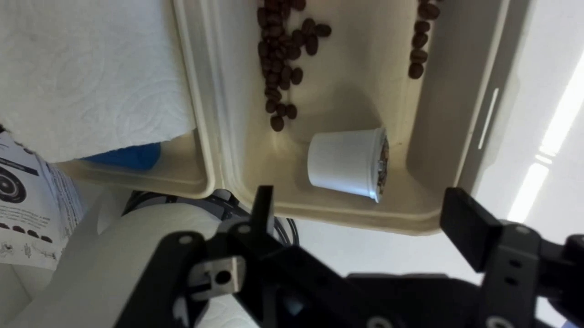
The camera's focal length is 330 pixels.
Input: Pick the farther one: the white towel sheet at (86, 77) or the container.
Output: The container is deeper.
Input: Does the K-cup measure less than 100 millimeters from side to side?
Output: yes
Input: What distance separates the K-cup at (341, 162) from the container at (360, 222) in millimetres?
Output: 45 millimeters or so.
